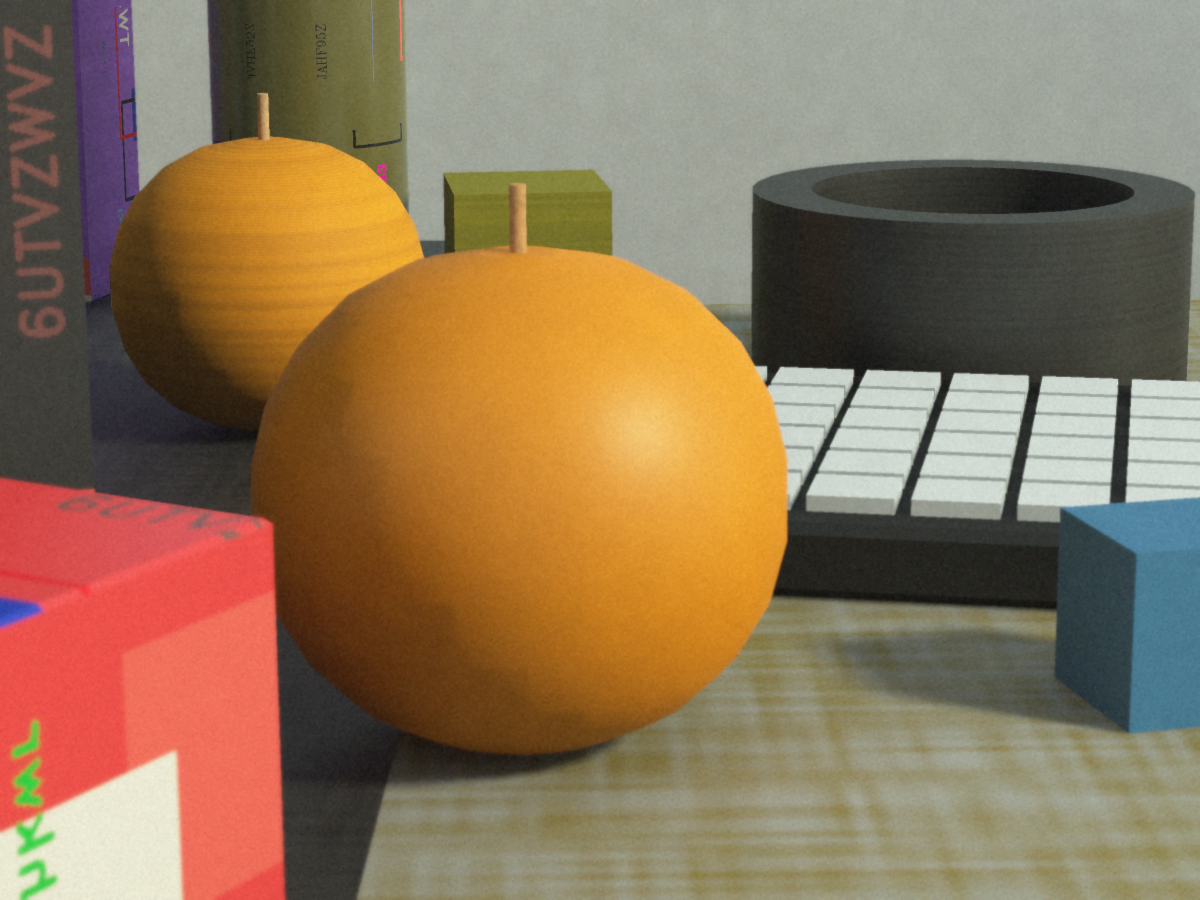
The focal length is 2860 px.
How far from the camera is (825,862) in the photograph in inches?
15.42

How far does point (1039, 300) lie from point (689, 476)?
0.24m

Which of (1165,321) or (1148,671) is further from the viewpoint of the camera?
(1165,321)

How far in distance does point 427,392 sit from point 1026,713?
0.384ft

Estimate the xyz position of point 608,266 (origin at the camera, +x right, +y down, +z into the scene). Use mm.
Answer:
(1, -27, 424)

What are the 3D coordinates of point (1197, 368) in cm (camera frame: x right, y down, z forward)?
(14.8, -2.0, 70.8)

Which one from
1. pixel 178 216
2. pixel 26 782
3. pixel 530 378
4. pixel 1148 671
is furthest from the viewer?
pixel 178 216

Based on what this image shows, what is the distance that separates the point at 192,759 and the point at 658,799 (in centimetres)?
10.1

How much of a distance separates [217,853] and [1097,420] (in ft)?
0.93

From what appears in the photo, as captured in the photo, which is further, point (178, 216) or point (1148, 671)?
point (178, 216)

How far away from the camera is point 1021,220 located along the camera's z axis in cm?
63.0

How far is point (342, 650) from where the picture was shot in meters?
0.41

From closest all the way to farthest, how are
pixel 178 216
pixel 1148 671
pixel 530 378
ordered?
pixel 530 378 < pixel 1148 671 < pixel 178 216

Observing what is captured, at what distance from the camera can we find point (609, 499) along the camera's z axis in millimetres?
397

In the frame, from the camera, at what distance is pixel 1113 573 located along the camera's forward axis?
445 mm

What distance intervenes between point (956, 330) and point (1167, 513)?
0.18m

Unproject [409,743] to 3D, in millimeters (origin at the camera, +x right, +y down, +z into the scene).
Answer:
(-29, 45, 440)

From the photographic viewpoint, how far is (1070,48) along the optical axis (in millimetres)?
3875

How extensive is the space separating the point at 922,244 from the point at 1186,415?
0.259 ft

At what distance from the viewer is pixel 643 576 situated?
401mm

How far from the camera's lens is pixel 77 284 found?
408 mm

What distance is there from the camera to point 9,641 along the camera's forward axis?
0.30 meters

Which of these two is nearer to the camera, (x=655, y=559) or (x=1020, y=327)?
(x=655, y=559)
